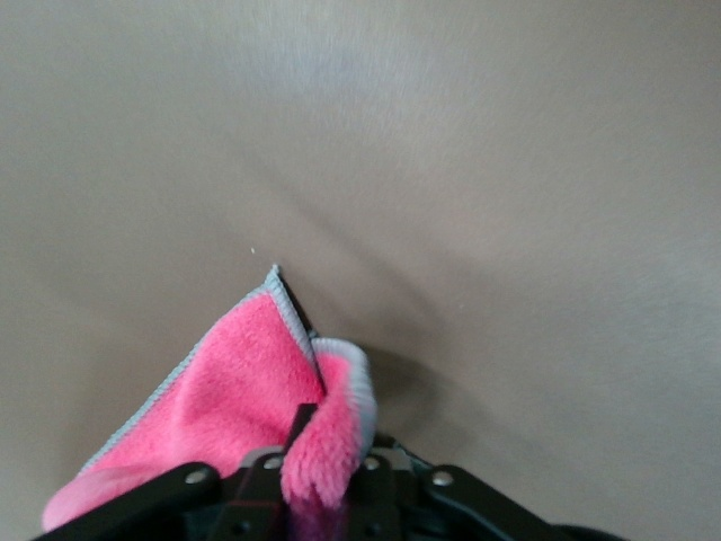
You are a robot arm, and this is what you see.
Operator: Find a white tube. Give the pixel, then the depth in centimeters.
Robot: White tube not visible
